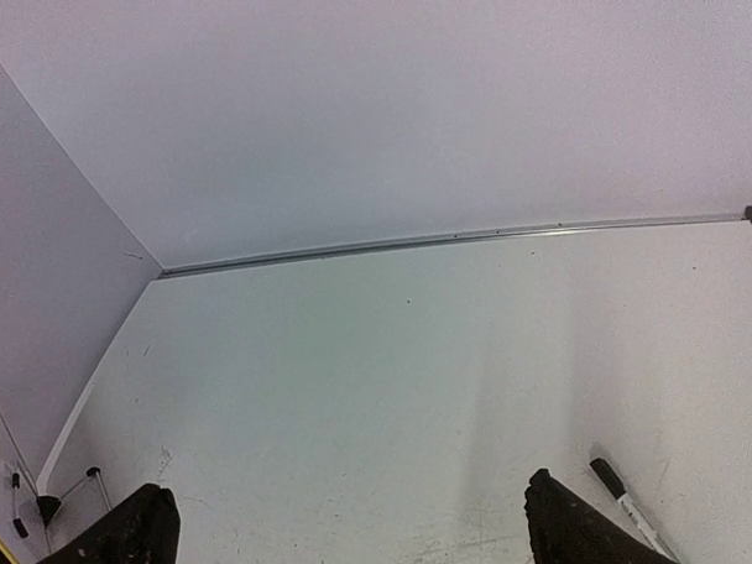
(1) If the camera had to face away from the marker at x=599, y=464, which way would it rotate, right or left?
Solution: left
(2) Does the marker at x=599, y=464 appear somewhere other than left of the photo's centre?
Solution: yes
